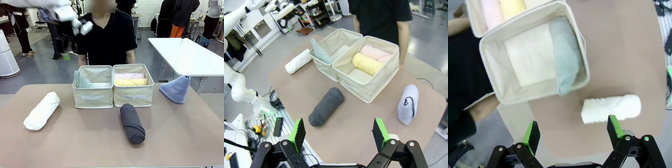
1. Tell me how far into the scene the dark grey roll at column 326, row 106 sits, measured from the camera.
56.8 centimeters
2. camera to the periwinkle cone at column 408, row 104 distance pls
34.7 centimeters
3. Depth-wise, which is further back, point column 424, row 44 or point column 313, row 19?
point column 313, row 19
4. Which is the far one, point column 373, row 40 or point column 233, row 39?
point column 233, row 39
5. What's the spatial distance between point column 379, row 57 and the periwinkle cone at column 408, row 104?
34.8 centimeters
6. how far away is point column 340, row 74 from the camera in this shot
57.6 centimeters
